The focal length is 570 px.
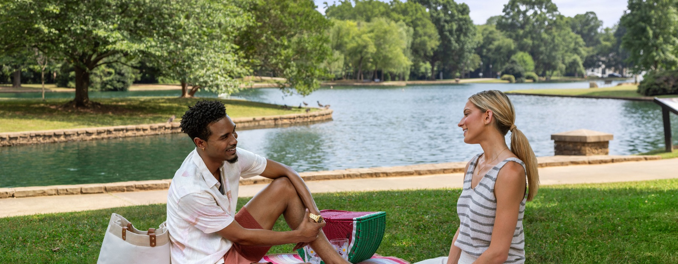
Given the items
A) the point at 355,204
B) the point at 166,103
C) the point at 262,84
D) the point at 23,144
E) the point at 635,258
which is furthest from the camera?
the point at 262,84

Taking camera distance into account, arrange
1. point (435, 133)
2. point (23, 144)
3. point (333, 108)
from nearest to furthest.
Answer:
point (23, 144) < point (435, 133) < point (333, 108)

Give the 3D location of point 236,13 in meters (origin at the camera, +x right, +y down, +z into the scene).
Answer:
(-4.71, -5.47, 26.12)

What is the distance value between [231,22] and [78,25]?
20.4 ft

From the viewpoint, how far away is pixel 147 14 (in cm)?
2206

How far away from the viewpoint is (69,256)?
15.6 ft

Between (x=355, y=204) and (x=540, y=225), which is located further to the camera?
(x=355, y=204)

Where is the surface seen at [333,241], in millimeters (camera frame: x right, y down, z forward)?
(-34, 732, 3809)

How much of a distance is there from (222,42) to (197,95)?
62.6 feet

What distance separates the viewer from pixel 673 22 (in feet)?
154

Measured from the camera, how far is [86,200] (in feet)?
25.8

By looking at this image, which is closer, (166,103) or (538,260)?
(538,260)

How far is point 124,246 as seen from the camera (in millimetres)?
2898

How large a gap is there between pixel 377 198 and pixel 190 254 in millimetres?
4149

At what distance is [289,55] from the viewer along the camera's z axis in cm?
2991

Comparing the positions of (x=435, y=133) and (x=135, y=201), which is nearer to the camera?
(x=135, y=201)

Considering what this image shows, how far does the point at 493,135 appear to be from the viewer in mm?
2664

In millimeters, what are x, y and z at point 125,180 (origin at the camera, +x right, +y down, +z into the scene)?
(-4431, 999, 11805)

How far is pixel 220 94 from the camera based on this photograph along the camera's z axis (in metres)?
22.8

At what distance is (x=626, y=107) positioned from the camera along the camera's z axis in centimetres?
3412

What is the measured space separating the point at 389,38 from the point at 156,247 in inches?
2793

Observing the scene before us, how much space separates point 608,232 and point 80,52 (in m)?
23.2

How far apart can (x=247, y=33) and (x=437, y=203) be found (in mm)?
25725
